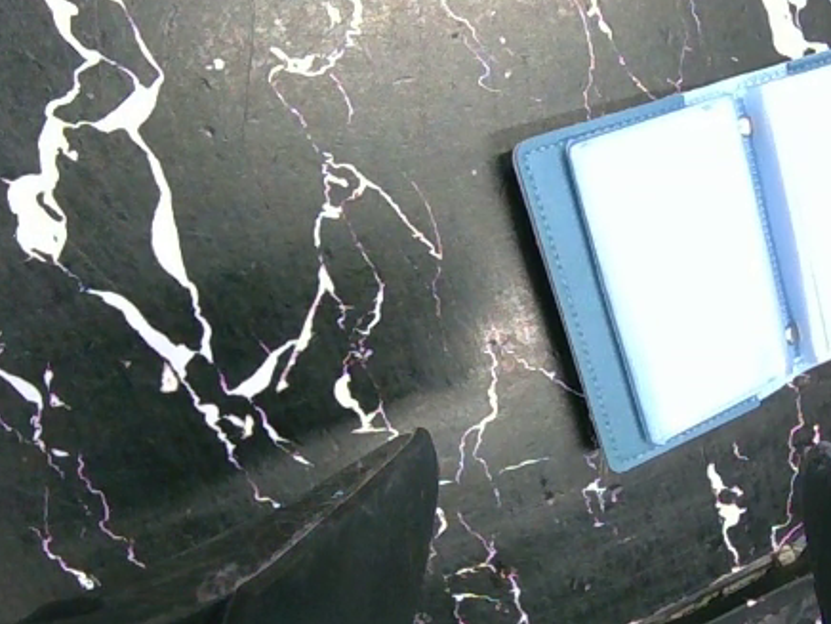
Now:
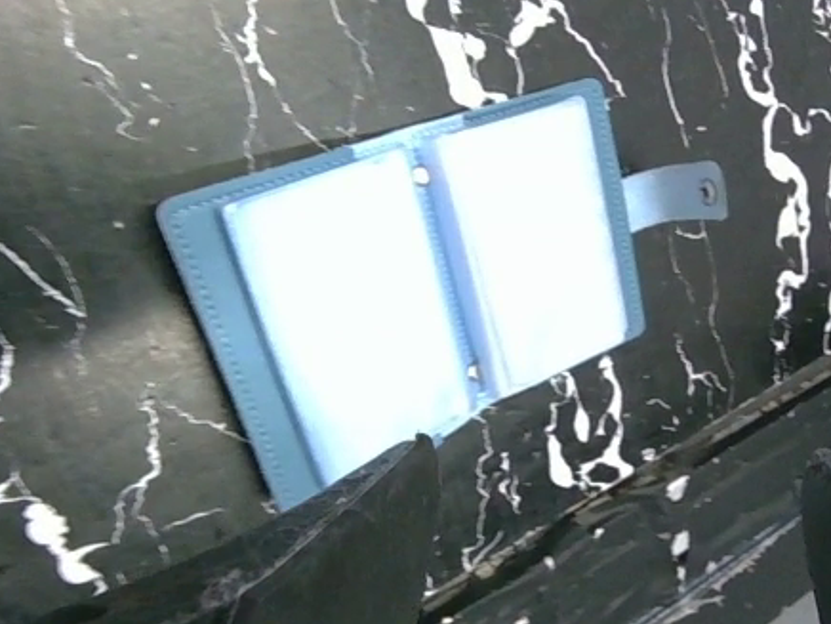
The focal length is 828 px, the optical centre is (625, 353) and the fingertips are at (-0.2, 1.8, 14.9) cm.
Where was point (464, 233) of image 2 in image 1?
[785, 187]
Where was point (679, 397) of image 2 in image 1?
out of view
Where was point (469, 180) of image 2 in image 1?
[791, 131]
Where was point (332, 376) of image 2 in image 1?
[660, 327]
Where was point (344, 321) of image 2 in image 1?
[671, 270]
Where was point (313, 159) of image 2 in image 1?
[646, 106]
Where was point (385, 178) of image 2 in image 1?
[713, 125]
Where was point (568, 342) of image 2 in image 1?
out of view
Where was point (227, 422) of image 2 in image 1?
[559, 370]
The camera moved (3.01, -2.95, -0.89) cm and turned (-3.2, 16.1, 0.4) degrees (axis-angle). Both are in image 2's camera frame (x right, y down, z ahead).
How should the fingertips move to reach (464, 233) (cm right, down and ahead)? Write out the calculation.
In image 1: (785, 187)
Lens distortion: small
With the camera's turn undone = (785, 187) rotated by (3.2, -16.1, -0.4) degrees = (549, 140)
Shift in y = 140 - 233 = -93 px
Pixels from centre = 140 - 353 = -213 px
Depth = (focal length * move down - pixels from centre * move ahead) / shift = (828 * (-2.95) - (-213) * (-0.89)) / (-93) = (-2442.6 - 189.57) / (-93) = -2632.17 / (-93) = 28.3 cm
Right of the camera = (x - centre x) * depth / focal length = (464 - 625) * 28.3 / 828 = -5.5 cm
Down from the camera = (y - centre y) * depth / focal length = (233 - 353) * 28.3 / 828 = -4.1 cm
From the fingertips = (right, down, depth) - fingertips = (-5.5, -4.1, 28.3) - (-0.2, 1.8, 14.9) = (-5.3, -5.9, 13.4) cm
Is that point where the fingertips would close? no
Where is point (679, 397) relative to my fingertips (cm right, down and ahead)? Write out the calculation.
In image 1: out of view, so can't triangulate
Estimated depth ≈ 37.3 cm
Right of the camera = (x - centre x) * depth / focal length = (679 - 625) * 37.3 / 828 = 2.4 cm
Down from the camera = (y - centre y) * depth / focal length = (397 - 353) * 37.3 / 828 = 2.0 cm
From the fingertips = (right, down, depth) - fingertips = (2.4, 2.0, 37.3) - (-0.2, 1.8, 14.9) = (2.6, 0.2, 22.4) cm
Is that point where the fingertips would close? no
